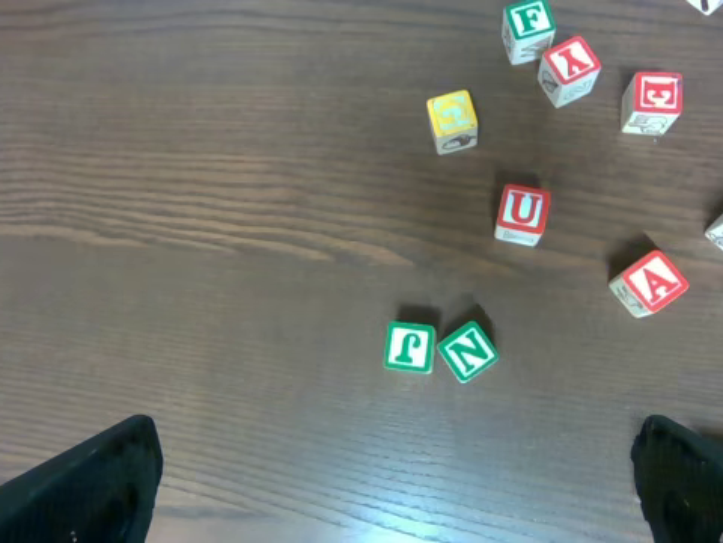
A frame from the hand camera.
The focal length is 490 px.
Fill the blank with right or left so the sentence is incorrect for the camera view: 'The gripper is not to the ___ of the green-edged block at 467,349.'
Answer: Left.
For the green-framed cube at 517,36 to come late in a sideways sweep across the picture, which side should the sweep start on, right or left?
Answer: Left.
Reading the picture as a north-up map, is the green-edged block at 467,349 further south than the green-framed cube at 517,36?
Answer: Yes.
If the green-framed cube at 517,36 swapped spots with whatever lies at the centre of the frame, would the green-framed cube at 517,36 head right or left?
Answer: Left.
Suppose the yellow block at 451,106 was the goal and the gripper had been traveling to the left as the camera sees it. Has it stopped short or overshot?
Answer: Overshot.
